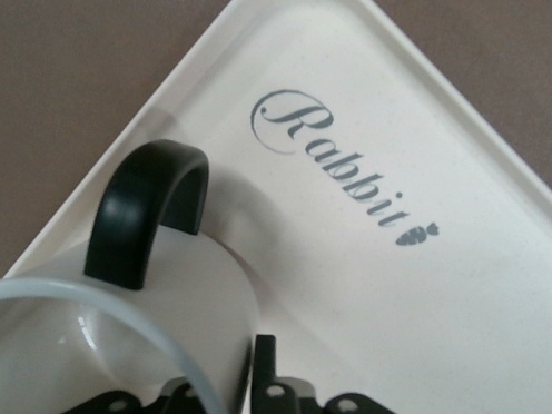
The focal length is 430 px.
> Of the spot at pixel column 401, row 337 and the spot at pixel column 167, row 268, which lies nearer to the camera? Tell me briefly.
the spot at pixel column 167, row 268
